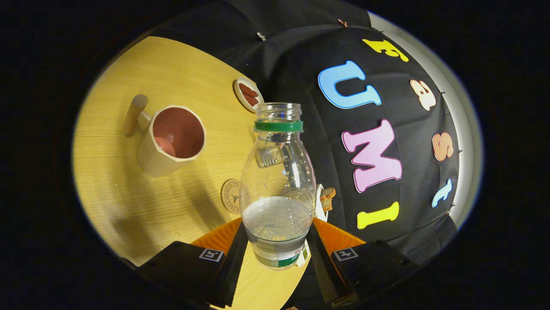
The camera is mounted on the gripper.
Input: Camera distance of the surface at [316, 232]? In millimetres, please. No need to be exact. Write numbers in words.
Output: One hundred four millimetres
Input: Which would the camera see as farther away: the surface at [344, 237] or the surface at [350, 150]?
Output: The surface at [350, 150]
Input: Is the surface at [284, 144] less than 50 millimetres from the camera?
Output: No
